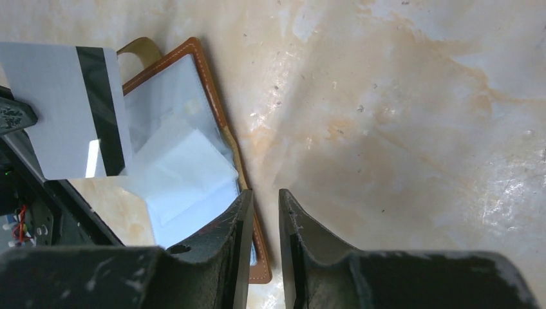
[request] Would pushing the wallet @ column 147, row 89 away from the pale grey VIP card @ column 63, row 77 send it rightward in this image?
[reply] yes
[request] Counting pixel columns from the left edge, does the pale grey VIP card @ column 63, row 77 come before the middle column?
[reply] yes
